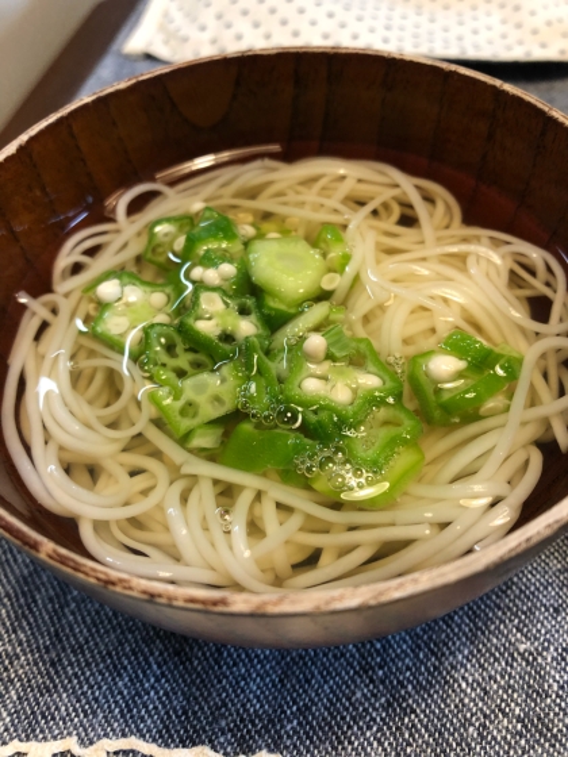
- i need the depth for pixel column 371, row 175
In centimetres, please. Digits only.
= 21.3
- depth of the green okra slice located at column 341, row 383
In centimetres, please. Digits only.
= 17.4
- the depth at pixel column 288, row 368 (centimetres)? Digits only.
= 17.7
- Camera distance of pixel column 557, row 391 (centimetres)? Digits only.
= 17.9
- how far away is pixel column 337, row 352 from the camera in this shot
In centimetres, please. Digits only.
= 17.8
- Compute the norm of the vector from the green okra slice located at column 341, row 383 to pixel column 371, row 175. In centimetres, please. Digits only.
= 6.2
